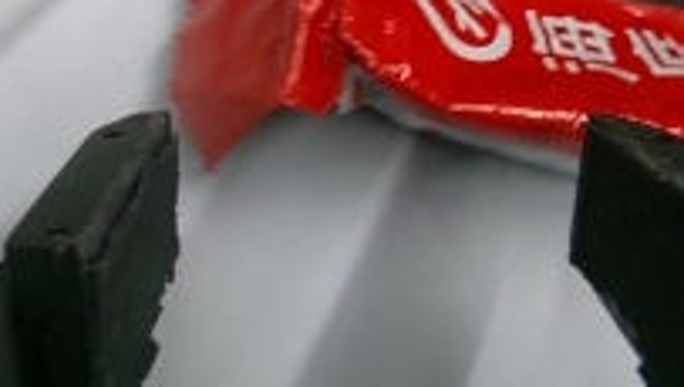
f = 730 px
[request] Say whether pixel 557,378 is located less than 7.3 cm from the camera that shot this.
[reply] no
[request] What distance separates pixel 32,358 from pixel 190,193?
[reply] around 5.9 cm
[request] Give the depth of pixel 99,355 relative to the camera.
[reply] around 6.7 cm
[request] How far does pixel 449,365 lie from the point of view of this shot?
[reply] around 12.3 cm
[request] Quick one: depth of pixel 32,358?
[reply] around 6.7 cm
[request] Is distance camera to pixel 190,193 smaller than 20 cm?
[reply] yes
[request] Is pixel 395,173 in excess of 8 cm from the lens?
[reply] yes
